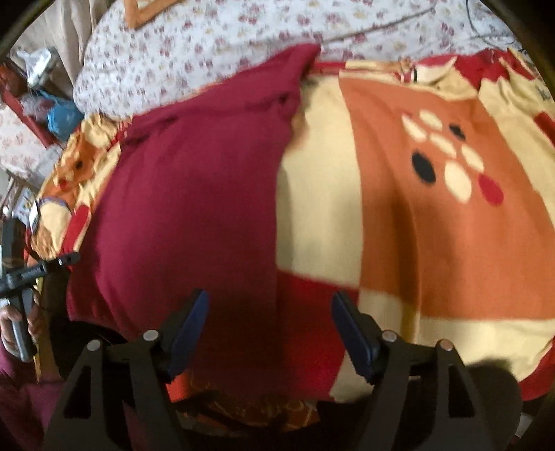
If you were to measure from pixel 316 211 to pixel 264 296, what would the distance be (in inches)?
3.03

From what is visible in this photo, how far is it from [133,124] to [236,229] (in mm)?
365

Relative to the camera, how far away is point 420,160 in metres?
0.142

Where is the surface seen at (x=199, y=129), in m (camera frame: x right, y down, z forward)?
(-0.098, -0.154, 0.264)

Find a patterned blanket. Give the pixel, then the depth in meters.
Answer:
[434, 225], 0.126 meters

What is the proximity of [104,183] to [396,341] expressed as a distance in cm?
52.7

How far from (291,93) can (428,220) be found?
0.207 m

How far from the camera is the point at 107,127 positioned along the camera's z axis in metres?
0.511

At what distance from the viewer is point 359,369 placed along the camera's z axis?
0.069 metres

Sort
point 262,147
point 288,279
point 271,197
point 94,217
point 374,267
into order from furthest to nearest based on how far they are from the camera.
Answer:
point 94,217
point 262,147
point 271,197
point 288,279
point 374,267

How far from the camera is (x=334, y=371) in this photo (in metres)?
0.129

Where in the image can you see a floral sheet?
(207, 45)

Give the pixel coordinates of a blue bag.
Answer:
(61,113)

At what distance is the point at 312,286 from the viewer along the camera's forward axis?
0.478ft

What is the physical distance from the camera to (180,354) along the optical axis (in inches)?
2.81

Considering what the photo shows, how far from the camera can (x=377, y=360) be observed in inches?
2.50

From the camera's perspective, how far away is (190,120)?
26.9 cm

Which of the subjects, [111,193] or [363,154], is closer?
[363,154]

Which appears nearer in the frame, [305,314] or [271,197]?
[305,314]

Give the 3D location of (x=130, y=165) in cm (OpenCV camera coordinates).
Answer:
(-23.1, -12.0, 28.9)
